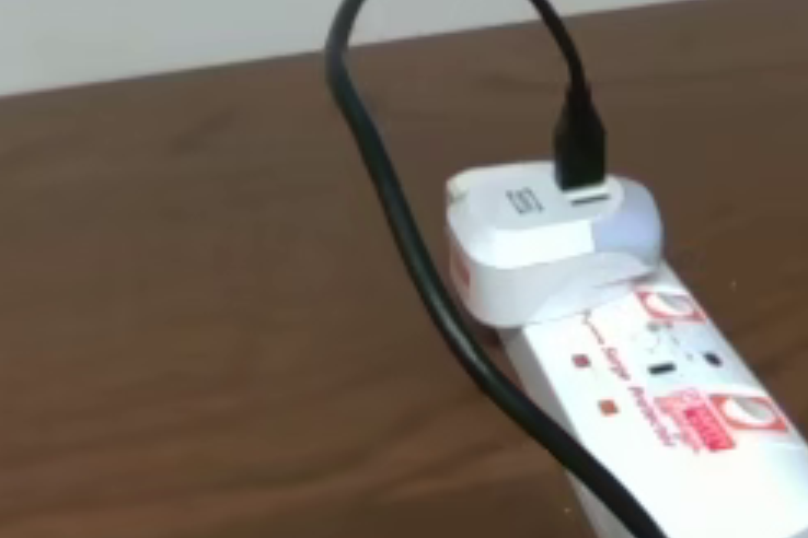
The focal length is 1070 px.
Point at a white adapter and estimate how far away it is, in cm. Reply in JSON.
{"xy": [556, 247], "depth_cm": 33.8}
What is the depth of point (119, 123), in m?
0.56
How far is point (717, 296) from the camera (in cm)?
39.2
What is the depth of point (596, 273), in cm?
34.8
